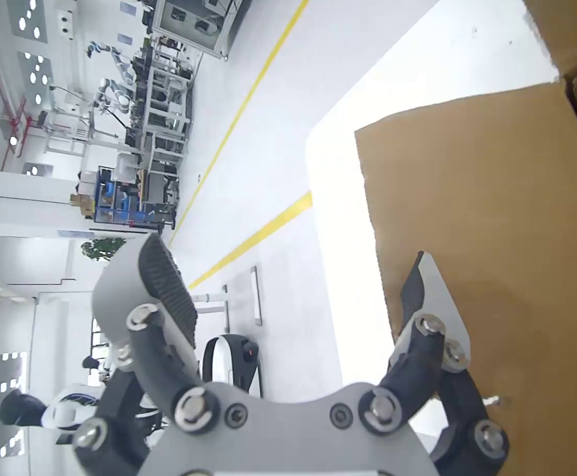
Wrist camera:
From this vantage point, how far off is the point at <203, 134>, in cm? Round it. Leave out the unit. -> 347
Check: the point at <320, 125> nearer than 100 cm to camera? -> Yes.
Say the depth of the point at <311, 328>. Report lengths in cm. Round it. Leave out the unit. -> 140
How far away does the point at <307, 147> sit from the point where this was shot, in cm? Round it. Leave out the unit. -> 59
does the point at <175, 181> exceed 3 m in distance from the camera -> Yes.
